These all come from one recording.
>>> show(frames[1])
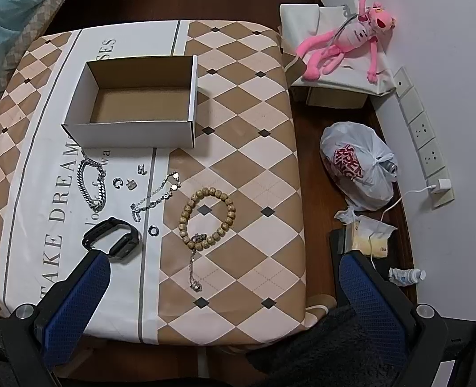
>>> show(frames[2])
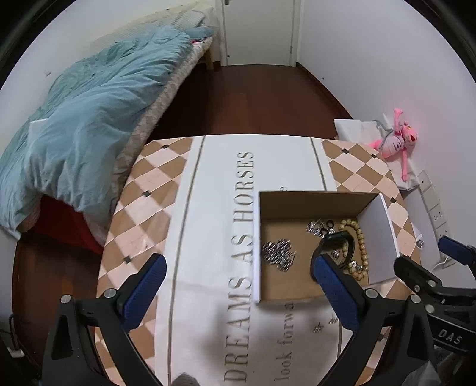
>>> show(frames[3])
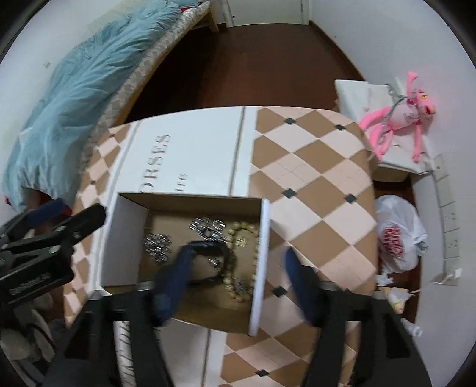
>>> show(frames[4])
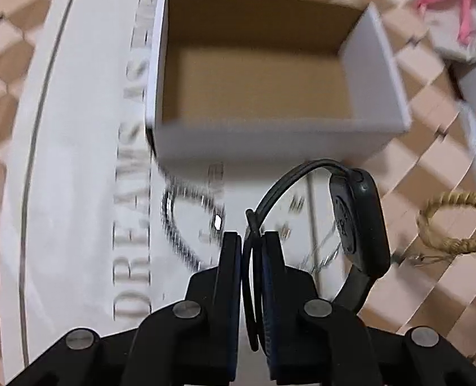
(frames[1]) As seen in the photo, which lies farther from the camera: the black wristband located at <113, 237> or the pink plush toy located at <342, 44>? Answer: The pink plush toy.
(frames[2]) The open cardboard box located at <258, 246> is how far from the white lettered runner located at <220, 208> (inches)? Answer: 4.7 inches.
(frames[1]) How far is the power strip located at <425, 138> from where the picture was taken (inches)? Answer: 25.8 inches.
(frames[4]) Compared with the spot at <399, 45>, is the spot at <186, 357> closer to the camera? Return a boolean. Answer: True
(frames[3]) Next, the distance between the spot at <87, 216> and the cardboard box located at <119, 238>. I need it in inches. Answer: 4.0 inches.
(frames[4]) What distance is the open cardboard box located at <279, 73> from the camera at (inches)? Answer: 11.7 inches.
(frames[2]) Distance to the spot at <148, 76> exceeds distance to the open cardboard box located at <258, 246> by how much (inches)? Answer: 9.8 inches.
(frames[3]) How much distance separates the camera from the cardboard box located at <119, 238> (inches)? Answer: 7.6 inches.
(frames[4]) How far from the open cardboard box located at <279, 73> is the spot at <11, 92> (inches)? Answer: 9.7 inches.
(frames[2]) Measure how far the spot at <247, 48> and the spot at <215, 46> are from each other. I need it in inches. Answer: 15.2 inches.
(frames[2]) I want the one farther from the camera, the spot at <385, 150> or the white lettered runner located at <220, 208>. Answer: The spot at <385, 150>.
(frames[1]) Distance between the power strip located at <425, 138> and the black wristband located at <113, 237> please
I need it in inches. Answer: 31.8 inches.
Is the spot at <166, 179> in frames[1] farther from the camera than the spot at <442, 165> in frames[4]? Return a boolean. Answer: True
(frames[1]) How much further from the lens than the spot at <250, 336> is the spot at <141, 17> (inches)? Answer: 30.3 inches.
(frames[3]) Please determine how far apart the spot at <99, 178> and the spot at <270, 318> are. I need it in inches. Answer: 15.5 inches.
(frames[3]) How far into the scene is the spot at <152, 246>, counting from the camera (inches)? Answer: 9.1 inches.
